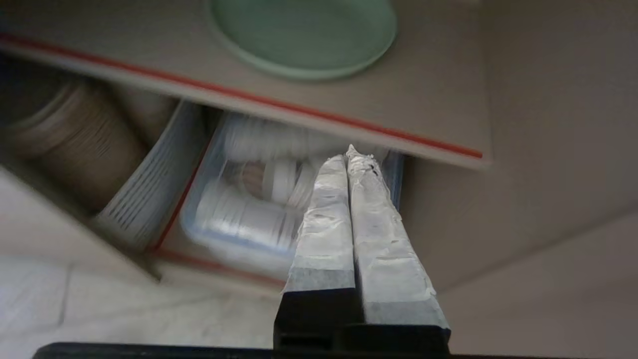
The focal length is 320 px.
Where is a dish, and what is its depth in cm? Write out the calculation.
Location: (302, 35)
Edges: (220, 40), (394, 40)
Span in the image = 394 - 220 = 174 px
Actual span ≈ 18.1 cm
Distance = focal length * actual span / span in the image = 320 * 18.1 / 174 = 33.3 cm
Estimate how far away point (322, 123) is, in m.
0.306
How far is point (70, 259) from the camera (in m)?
0.536
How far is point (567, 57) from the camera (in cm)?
22.3
